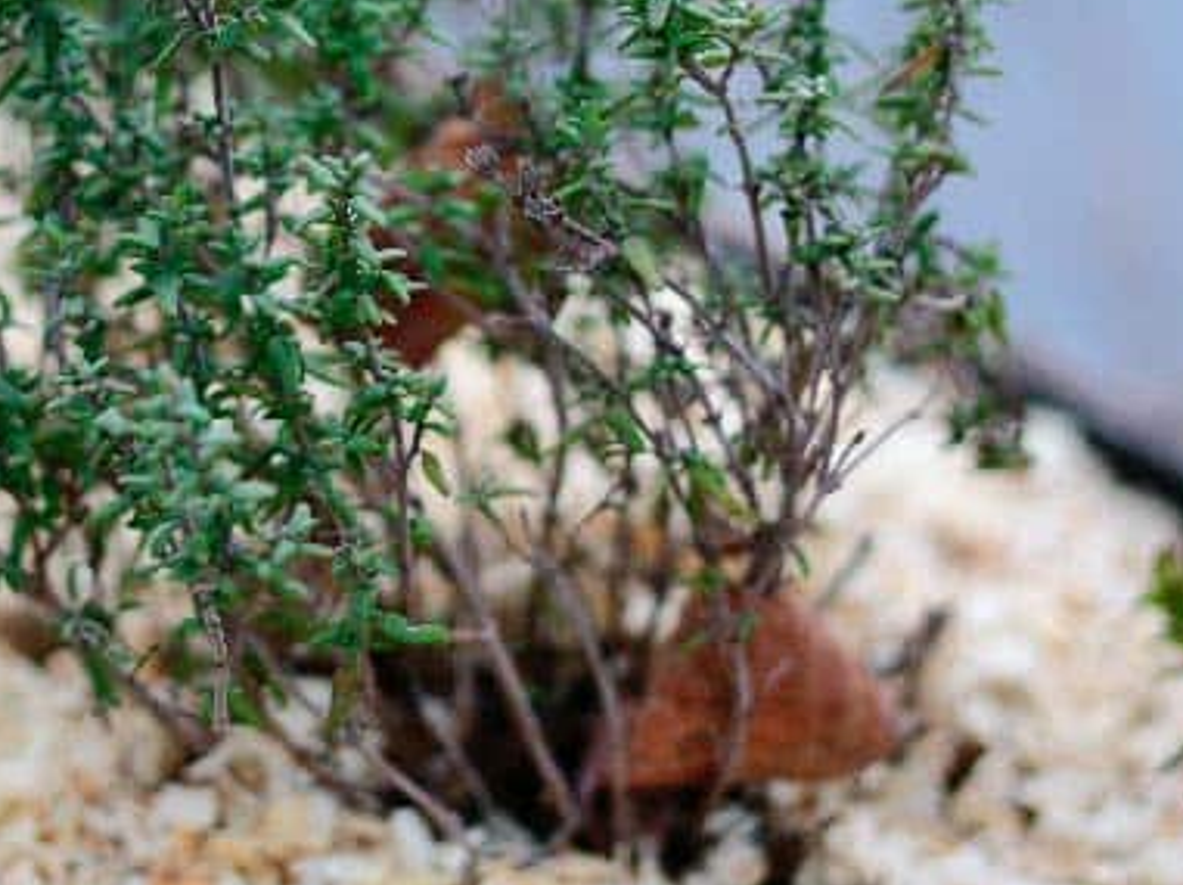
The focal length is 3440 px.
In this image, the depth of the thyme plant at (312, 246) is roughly 0.420 m.
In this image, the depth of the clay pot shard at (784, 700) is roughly 0.491 m.
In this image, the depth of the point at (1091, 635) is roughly 0.557 m.
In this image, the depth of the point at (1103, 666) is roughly 0.549 m.
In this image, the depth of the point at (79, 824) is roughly 0.484 m.
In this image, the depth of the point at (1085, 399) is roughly 0.612 m.
